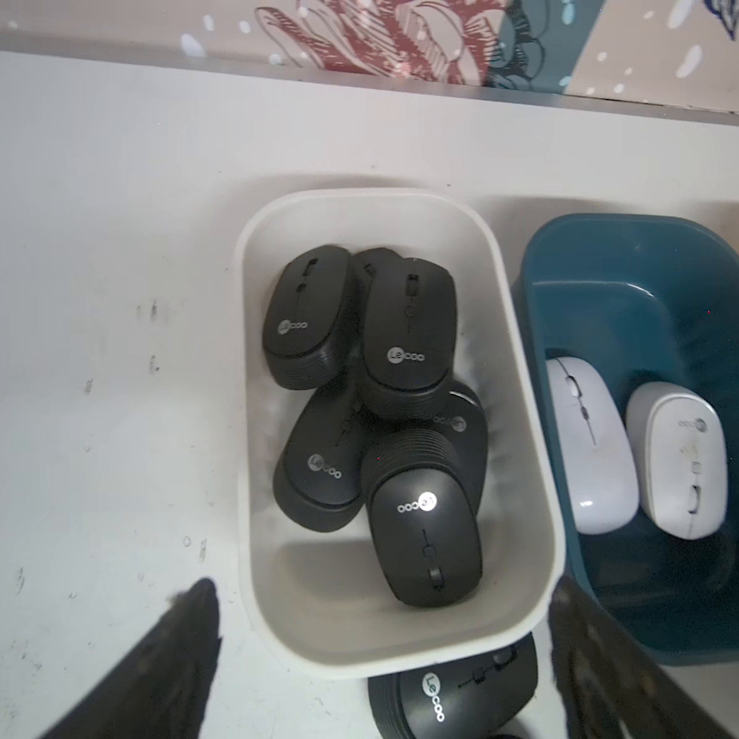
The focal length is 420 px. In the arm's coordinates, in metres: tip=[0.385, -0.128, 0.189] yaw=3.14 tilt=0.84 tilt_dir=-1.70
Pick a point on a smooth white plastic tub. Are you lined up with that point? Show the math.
Smooth white plastic tub: at (337, 648)
Spot straight below the gripper: (342, 555)
Gap right in the image ≈ -0.004 m
Gap up in the image ≈ -0.036 m
Image right, in the arm's axes = (cos(yaw), sin(yaw)) = (cos(3.14), sin(3.14)) = (-1.000, 0.002)
Image up, in the arm's axes = (-sin(yaw), cos(yaw)) = (-0.002, -1.000)
Move = gap right × image right + gap up × image up = -0.004 × (-1.000, 0.002) + (-0.036) × (-0.002, -1.000) = (0.004, 0.036) m
Goal = tip + move = (0.385, -0.128) + (0.004, 0.036) = (0.389, -0.092) m
Distance to move = √(0.004² + 0.036²) = 0.036 m
Lined up (within 0.02 m)? 0.036 ≥ 0.02, so no
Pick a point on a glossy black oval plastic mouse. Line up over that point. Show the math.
Glossy black oval plastic mouse: at (411, 311)
Spot straight below the gripper: (342, 555)
Gap right in the image ≈ 0.035 m
Gap up in the image ≈ 0.127 m
Image right, in the arm's axes = (cos(yaw), sin(yaw)) = (cos(3.14), sin(3.14)) = (-1.000, 0.002)
Image up, in the arm's axes = (-sin(yaw), cos(yaw)) = (-0.002, -1.000)
Move = gap right × image right + gap up × image up = 0.035 × (-1.000, 0.002) + 0.127 × (-0.002, -1.000) = (-0.035, -0.127) m
Goal = tip + move = (0.385, -0.128) + (-0.035, -0.127) = (0.350, -0.255) m
Distance to move = √((-0.035)² + (-0.127)²) = 0.132 m
Lined up before the move (within 0.02 m)? 0.132 ≥ 0.02, so no
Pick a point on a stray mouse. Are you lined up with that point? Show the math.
Stray mouse: at (592, 435)
Spot straight below the gripper: (342, 555)
Gap right in the image ≈ 0.160 m
Gap up in the image ≈ 0.067 m
Image right, in the arm's axes = (cos(yaw), sin(yaw)) = (cos(3.14), sin(3.14)) = (-1.000, 0.002)
Image up, in the arm's axes = (-sin(yaw), cos(yaw)) = (-0.002, -1.000)
Move = gap right × image right + gap up × image up = 0.160 × (-1.000, 0.002) + 0.067 × (-0.002, -1.000) = (-0.160, -0.067) m
Goal = tip + move = (0.385, -0.128) + (-0.160, -0.067) = (0.225, -0.195) m
Distance to move = √((-0.160)² + (-0.067)²) = 0.173 m
Lined up (within 0.02 m)? 0.173 ≥ 0.02, so no
